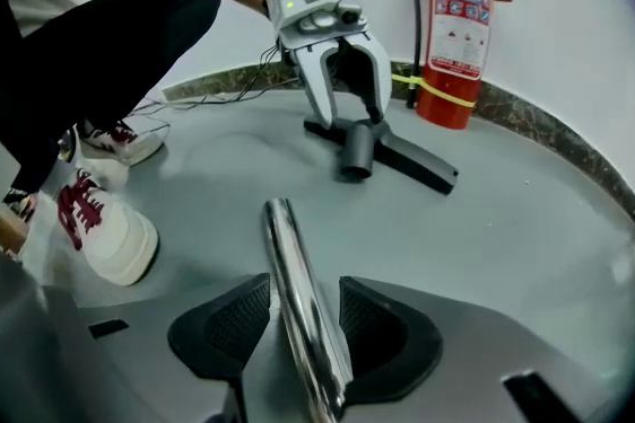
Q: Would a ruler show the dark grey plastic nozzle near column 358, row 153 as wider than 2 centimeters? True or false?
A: True
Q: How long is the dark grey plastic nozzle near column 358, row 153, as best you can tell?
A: ~7.9 centimeters
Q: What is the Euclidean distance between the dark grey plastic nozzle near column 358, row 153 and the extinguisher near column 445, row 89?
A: ~28.7 centimeters
